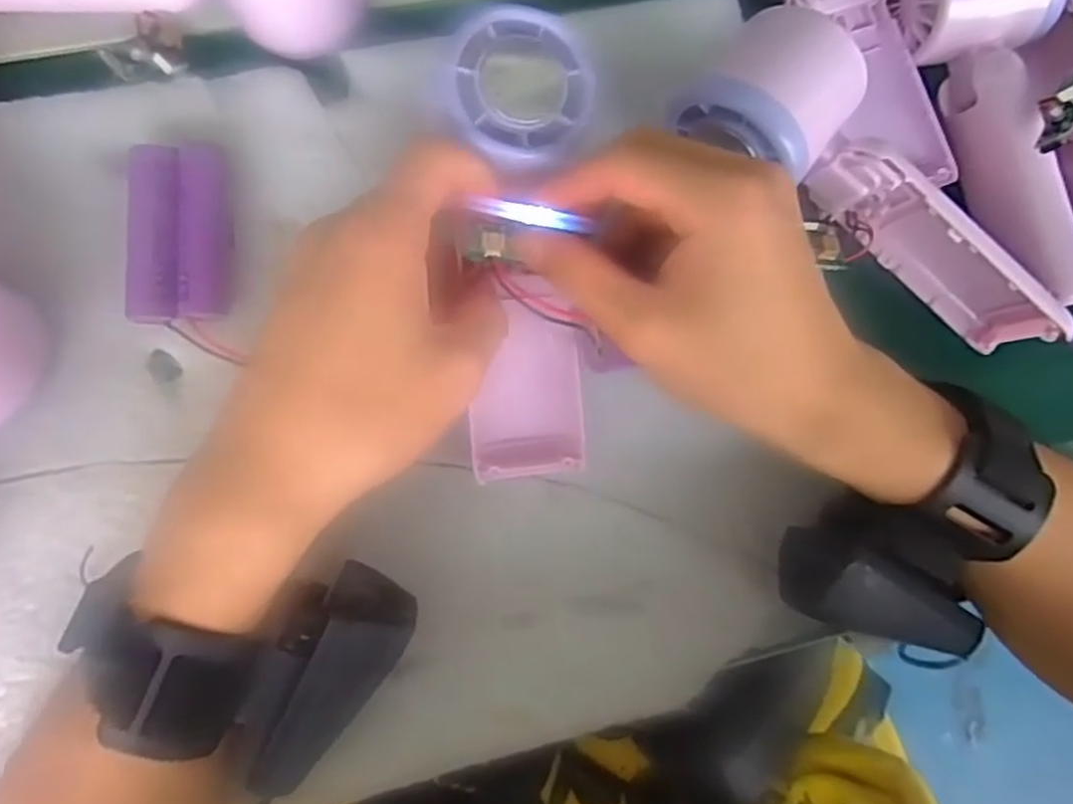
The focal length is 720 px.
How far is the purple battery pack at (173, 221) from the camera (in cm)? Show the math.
Endpoints: (180, 144), (179, 319)
True size ≈ 6.6 cm
Size in pixels = √((180 - 179)² + (319 - 144)²) = 175 px
Depth = focal length × true size / size in pixels = 720 × 6.6 / 175 = 27.2 cm
